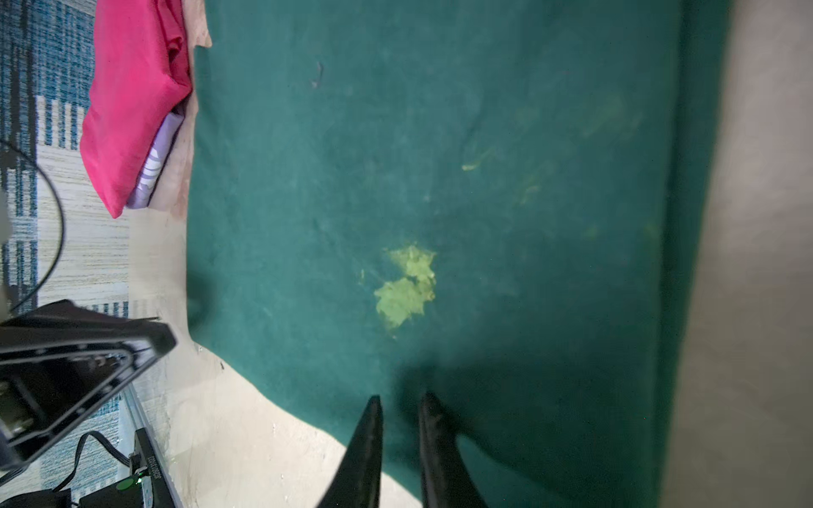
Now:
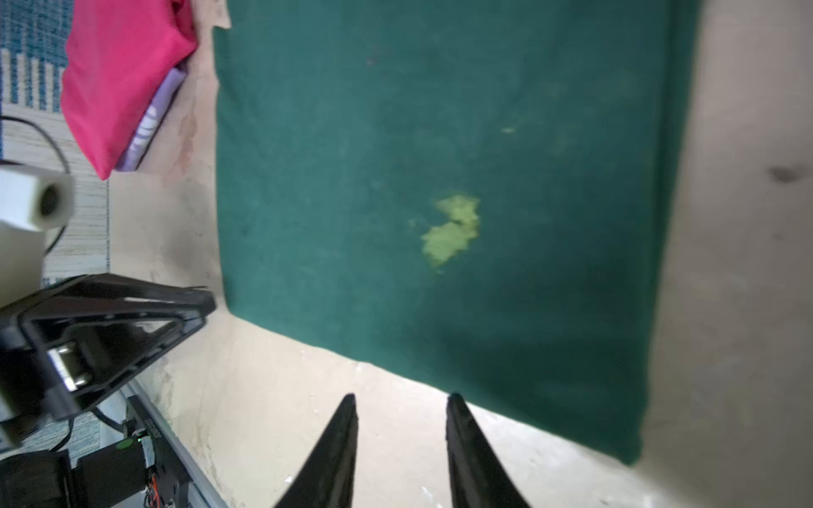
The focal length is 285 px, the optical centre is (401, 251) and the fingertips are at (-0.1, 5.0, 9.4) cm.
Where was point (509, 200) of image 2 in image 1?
[468, 259]
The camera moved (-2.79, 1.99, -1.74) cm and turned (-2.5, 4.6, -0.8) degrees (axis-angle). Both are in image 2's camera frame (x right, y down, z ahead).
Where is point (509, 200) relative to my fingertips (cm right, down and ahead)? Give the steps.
Same point in image 1: (468, 259)
Lens distortion: small
Corrected for the turn = (468, 259) rotated by (2.5, -4.6, 0.8) degrees = (444, 247)
Shift in x = 444 - 509 = -65 px
Pixels from centre = 444 - 401 = 43 px
Depth = (focal length × move right - pixels from centre × move ahead) / shift = (285 × (-2.79) - 43 × (-1.74)) / (-65) = (-795.15 - (-74.82)) / (-65) = -720.33 / (-65) = 11.1 cm
Right of the camera = (x - centre x) × depth / focal length = (509 - 401) × 11.1 / 285 = 4.2 cm
Down from the camera = (y - centre y) × depth / focal length = (200 - 251) × 11.1 / 285 = -2.0 cm
Offset = (right, down, depth) - fingertips = (4.2, -2.0, 11.1) - (-0.1, 5.0, 9.4) = (4.3, -7.0, 1.7) cm
Between the fingers? no
